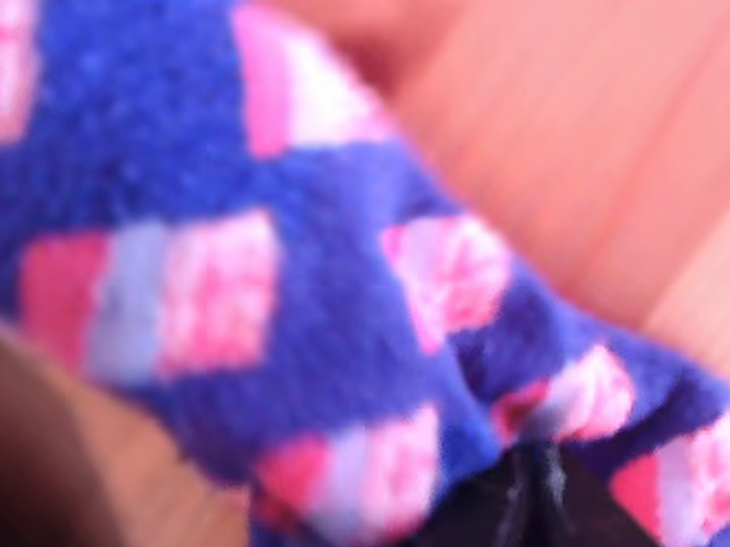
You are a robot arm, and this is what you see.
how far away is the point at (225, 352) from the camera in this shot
It's 10.0 cm away.
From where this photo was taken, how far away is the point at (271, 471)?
I'd estimate 10.1 cm.
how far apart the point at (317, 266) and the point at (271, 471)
approx 2.1 cm
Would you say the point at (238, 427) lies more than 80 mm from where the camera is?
yes
